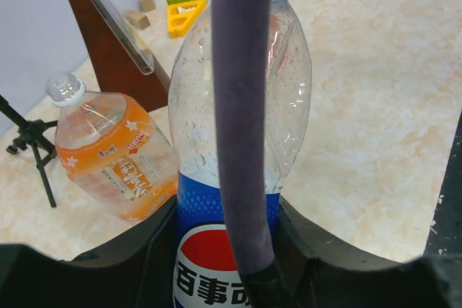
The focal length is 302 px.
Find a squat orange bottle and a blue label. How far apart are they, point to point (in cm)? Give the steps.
Squat orange bottle: pixel (112, 156), depth ≈ 29.2 cm
Blue label: pixel (198, 207), depth ≈ 10.5 cm
Offset in the image plane ≈ 10.2 cm
Depth offset = 29.2 − 10.5 = 18.7 cm
Total distance = √(offset in the image plane² + depth offset²) = √(10.2² + 18.7²) = 21.3 cm
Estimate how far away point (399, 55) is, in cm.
45.8
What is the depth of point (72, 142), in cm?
27.7
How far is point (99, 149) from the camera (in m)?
0.28
